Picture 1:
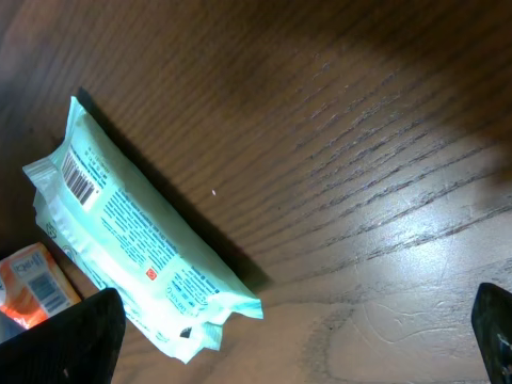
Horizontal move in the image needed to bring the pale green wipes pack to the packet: left.
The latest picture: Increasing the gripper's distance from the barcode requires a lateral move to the right.
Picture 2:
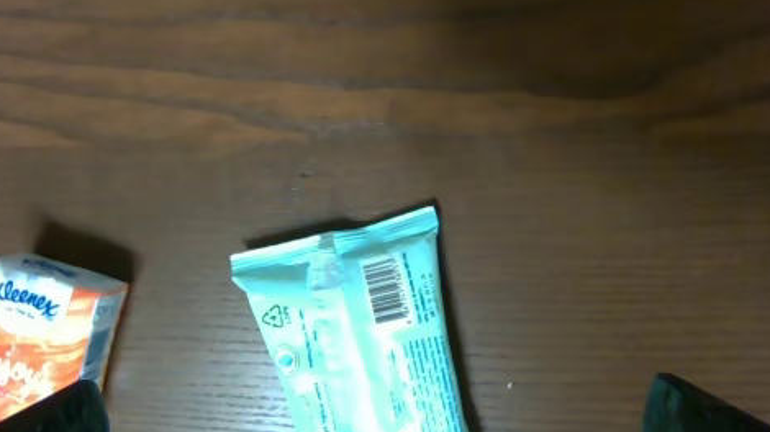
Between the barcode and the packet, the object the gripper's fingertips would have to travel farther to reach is the packet.
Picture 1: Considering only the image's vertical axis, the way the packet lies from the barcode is down.
